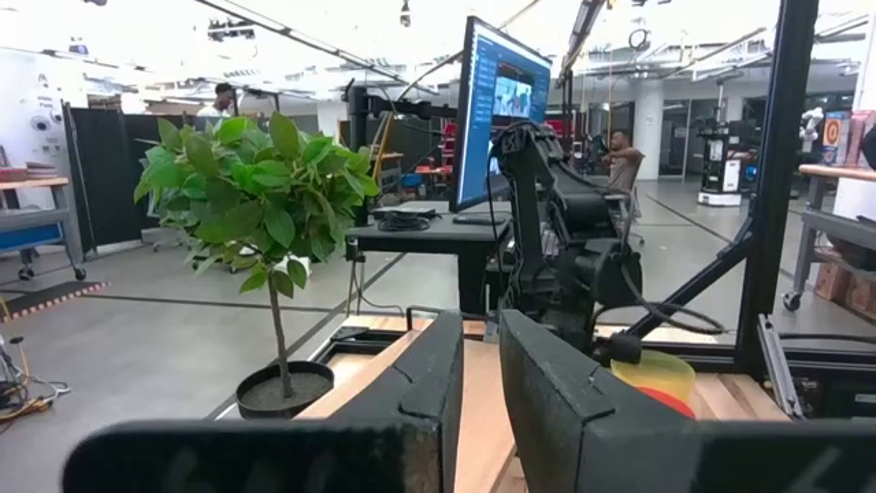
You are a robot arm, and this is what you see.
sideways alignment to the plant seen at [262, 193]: left: 7 in
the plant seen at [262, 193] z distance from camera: 16 in
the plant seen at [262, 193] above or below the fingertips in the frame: above
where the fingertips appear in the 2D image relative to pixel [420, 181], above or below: below
